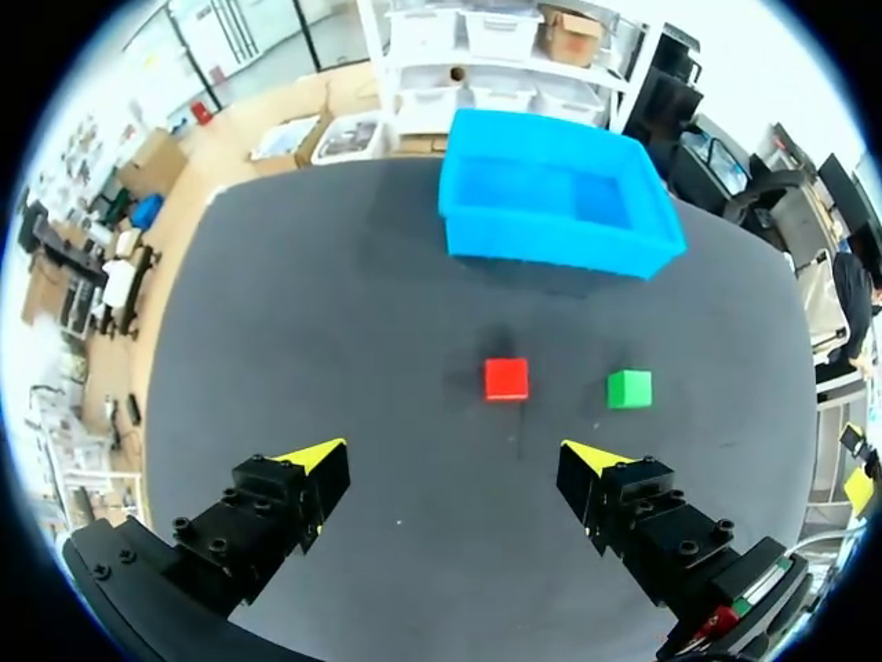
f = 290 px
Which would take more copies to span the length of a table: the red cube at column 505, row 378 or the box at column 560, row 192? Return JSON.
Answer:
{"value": "the red cube"}
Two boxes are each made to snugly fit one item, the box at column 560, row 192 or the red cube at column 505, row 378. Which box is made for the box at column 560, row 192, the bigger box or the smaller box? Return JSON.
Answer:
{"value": "the bigger box"}
